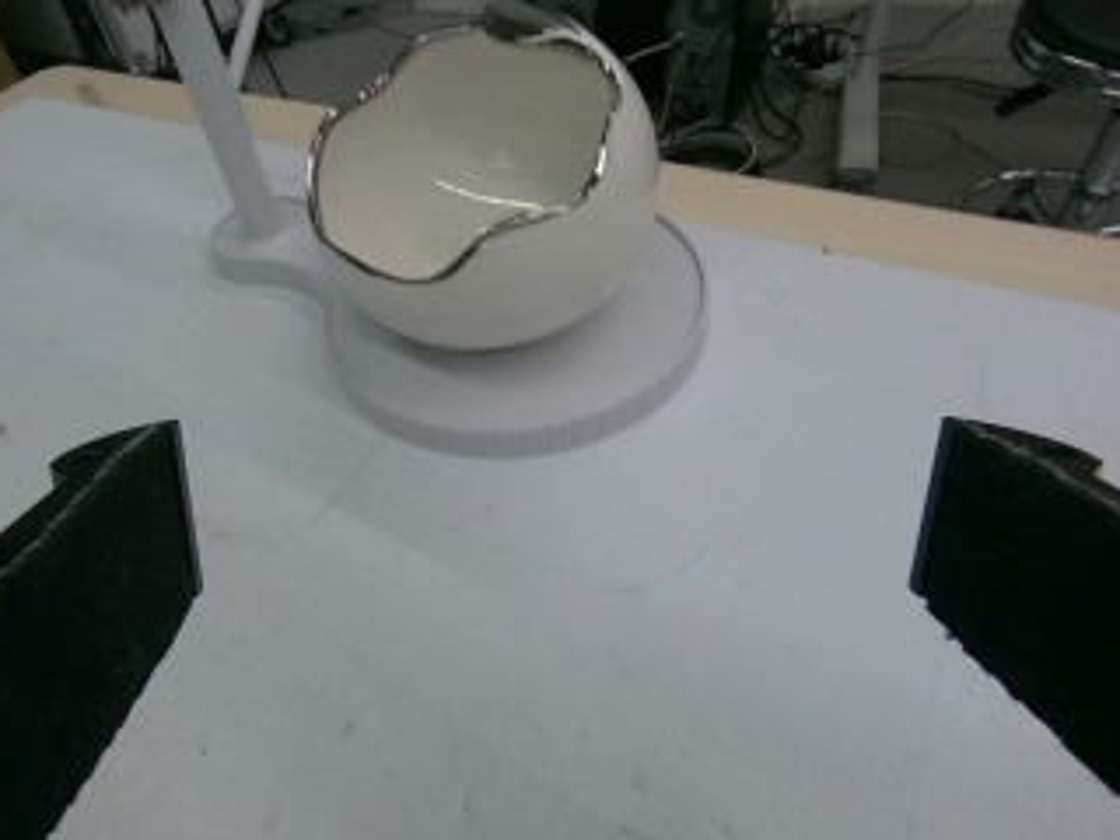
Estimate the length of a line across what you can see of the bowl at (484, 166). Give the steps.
Physical size ≈ 12.2 cm
Edge pixels: (355, 302), (624, 74)
Apparent size = √((624 − 355)² + (302 − 74)²) = 353 px
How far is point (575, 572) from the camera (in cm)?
25.6
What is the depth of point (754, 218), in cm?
39.8
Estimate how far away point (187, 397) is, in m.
0.338
